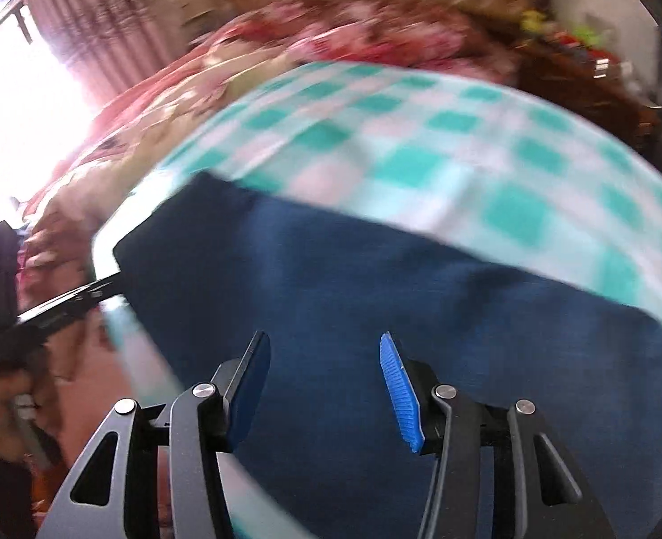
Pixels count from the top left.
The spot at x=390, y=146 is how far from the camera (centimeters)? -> 26.5 centimeters.
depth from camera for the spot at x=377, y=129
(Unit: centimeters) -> 28.8 centimeters.
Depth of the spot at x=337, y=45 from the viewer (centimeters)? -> 52.9 centimeters.
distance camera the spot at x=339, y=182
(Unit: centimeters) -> 25.0 centimeters.
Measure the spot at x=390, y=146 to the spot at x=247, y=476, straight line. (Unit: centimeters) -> 31.3 centimeters.
